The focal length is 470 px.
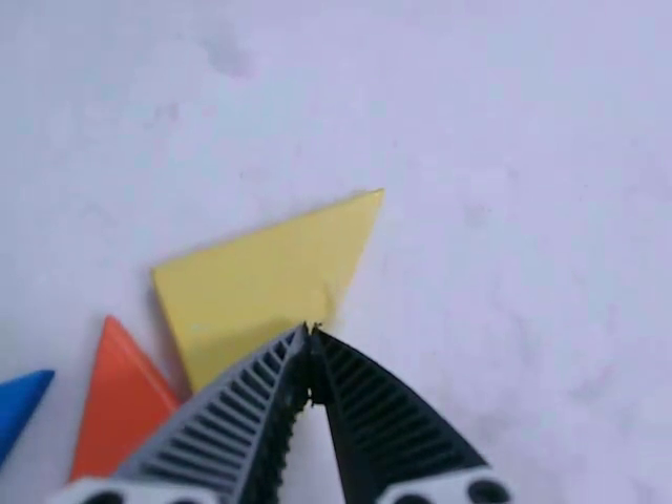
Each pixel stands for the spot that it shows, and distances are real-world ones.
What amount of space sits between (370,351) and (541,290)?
0.165 feet

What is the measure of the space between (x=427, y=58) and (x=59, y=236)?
0.109 metres

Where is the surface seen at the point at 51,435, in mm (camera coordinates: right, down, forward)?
(-64, 41, 107)

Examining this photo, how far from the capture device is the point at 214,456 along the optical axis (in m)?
0.084

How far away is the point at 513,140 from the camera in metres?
0.136

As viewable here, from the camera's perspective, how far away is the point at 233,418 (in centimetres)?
9.2

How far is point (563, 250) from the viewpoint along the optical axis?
133mm

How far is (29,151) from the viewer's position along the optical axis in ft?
0.381

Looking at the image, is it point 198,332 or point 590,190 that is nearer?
point 198,332

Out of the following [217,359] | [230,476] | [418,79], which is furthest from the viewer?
[418,79]

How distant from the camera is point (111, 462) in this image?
0.107 m

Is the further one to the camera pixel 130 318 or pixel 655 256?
pixel 655 256

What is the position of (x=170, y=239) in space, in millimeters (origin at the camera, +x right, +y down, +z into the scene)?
(-42, -3, 119)

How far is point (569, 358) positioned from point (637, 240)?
0.041 m

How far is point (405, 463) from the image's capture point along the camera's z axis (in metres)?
0.085

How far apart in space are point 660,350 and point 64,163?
165mm

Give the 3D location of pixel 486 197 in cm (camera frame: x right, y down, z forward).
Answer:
(4.2, -1.5, 13.2)

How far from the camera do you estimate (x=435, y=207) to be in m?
0.130

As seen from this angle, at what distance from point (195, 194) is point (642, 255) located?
0.410 feet

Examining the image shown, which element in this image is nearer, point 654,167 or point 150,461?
point 150,461

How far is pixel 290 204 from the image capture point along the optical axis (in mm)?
125

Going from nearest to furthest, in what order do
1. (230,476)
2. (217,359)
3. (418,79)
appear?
1. (230,476)
2. (217,359)
3. (418,79)
